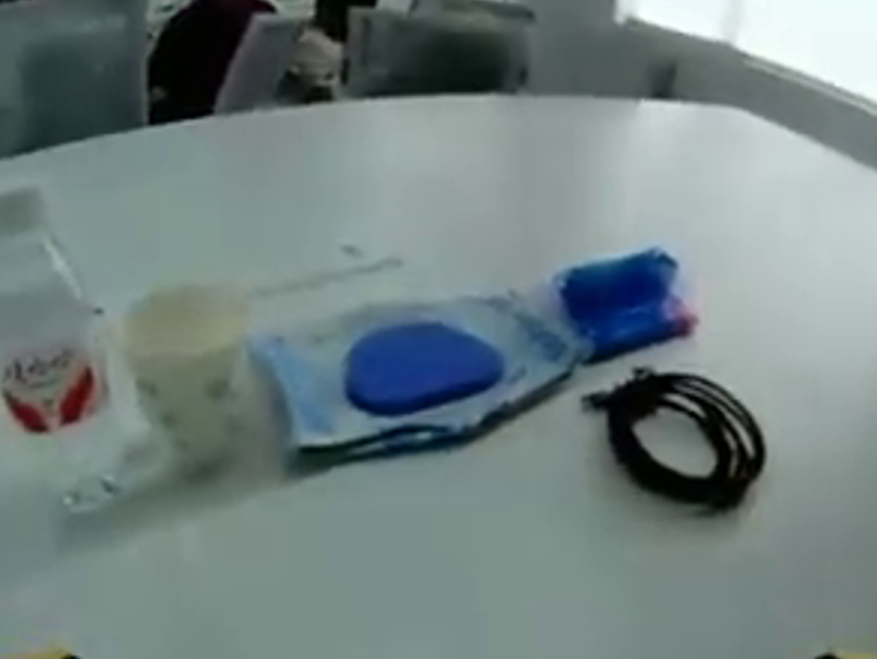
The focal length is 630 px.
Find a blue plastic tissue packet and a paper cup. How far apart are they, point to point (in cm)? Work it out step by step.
Blue plastic tissue packet: pixel (377, 377), depth ~ 41.1 cm
Paper cup: pixel (186, 332), depth ~ 31.8 cm
Offset across the image ~ 9.6 cm
Depth offset = 41.1 - 31.8 = 9.3 cm
Distance = sqrt(offset across the image**2 + depth offset**2) = sqrt(9.6**2 + 9.3**2) = 13.4 cm
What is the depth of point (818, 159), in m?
1.258
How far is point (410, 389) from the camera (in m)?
0.405
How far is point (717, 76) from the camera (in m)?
2.462
